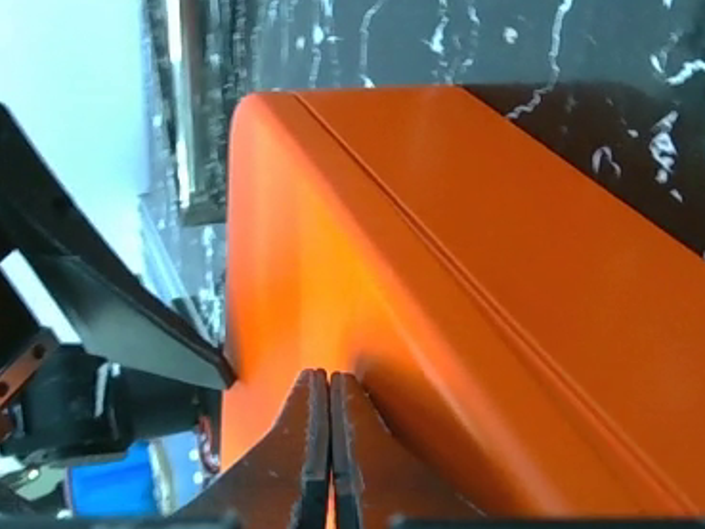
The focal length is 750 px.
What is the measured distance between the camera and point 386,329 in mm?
131

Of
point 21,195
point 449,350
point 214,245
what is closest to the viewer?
point 449,350

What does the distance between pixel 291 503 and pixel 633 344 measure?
0.224 feet

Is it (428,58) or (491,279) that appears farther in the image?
(428,58)

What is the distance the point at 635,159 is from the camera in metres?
0.164

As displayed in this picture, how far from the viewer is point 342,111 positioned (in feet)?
0.641

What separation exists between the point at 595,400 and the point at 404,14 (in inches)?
6.83

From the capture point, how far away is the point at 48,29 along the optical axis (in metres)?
0.720

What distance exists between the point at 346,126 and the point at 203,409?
0.429 metres

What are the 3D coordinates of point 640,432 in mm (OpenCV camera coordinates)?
(40, 24, 105)

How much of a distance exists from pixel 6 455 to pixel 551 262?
0.472 metres

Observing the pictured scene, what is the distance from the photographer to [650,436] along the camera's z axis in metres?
0.104

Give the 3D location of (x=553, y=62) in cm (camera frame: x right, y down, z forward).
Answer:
(4.9, -4.9, 18.5)

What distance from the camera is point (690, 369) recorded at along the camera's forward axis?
118 mm

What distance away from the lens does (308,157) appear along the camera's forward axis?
0.561 ft

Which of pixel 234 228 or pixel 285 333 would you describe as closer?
pixel 285 333

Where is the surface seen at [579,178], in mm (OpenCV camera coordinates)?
(53, -20, 175)

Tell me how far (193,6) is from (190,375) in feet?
0.888

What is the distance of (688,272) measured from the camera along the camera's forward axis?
0.144 m

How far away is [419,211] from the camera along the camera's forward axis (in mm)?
153

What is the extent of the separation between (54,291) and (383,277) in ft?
0.572

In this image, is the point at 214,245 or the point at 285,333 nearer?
the point at 285,333

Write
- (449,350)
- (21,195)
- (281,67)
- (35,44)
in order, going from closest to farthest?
1. (449,350)
2. (21,195)
3. (281,67)
4. (35,44)
